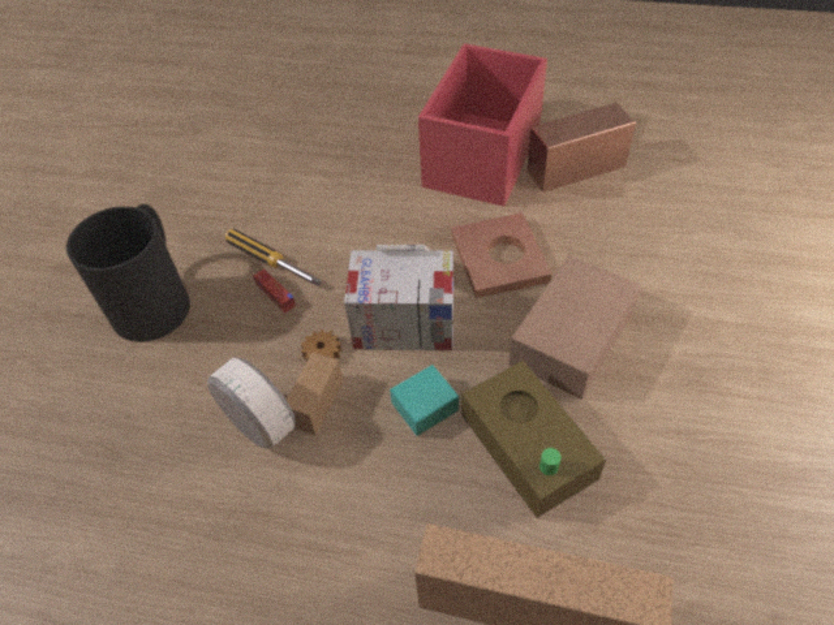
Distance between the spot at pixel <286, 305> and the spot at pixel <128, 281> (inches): 6
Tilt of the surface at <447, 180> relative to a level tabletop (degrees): 90
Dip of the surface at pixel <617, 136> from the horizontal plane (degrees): 89
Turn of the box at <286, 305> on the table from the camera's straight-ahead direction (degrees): 38
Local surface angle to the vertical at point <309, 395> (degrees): 89
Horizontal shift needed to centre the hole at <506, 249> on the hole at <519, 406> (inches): 8
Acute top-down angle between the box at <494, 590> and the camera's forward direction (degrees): 73
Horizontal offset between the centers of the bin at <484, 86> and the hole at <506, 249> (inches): 7
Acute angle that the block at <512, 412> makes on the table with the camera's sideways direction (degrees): 59
